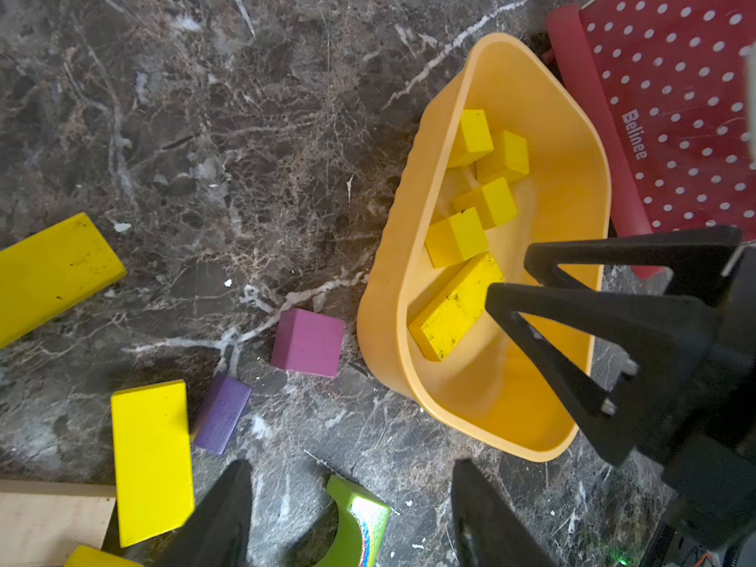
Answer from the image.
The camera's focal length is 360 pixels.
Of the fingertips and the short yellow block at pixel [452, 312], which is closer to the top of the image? the short yellow block at pixel [452, 312]
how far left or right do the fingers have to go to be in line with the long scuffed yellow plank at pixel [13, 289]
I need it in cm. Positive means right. -14
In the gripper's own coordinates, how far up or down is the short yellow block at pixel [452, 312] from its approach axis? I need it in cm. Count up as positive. -5
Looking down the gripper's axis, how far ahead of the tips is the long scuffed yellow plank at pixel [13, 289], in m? 0.06
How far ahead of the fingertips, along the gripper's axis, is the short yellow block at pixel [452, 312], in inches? 6
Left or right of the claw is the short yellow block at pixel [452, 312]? right
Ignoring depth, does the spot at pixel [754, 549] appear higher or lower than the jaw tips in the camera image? lower
